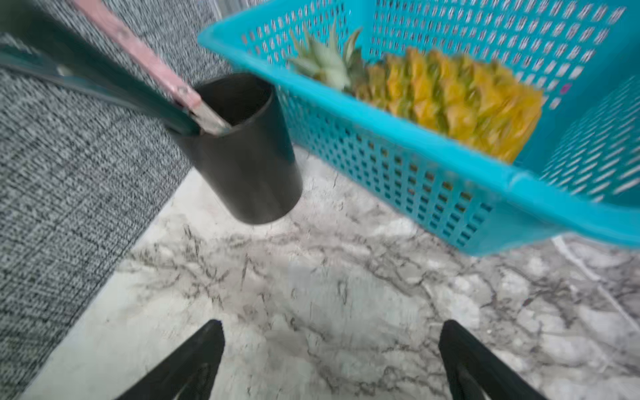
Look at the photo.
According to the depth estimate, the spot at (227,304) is 17.1 cm from the camera.
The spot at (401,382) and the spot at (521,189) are 12.1 cm apart.
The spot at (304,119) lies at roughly 20.3 cm from the camera.
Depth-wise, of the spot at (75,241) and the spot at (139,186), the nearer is the spot at (75,241).
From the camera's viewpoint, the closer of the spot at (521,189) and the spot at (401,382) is the spot at (521,189).
